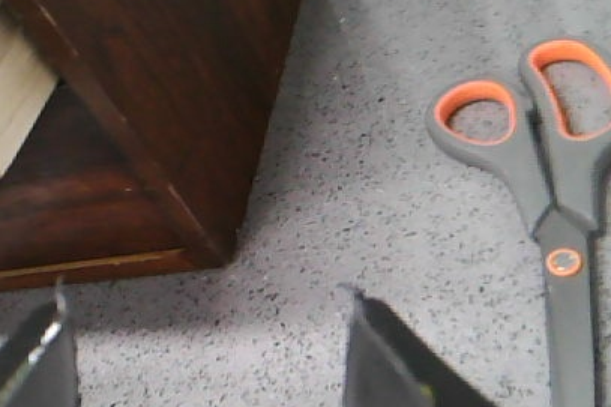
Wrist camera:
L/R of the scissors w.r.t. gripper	Right.
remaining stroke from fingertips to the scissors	14 cm.
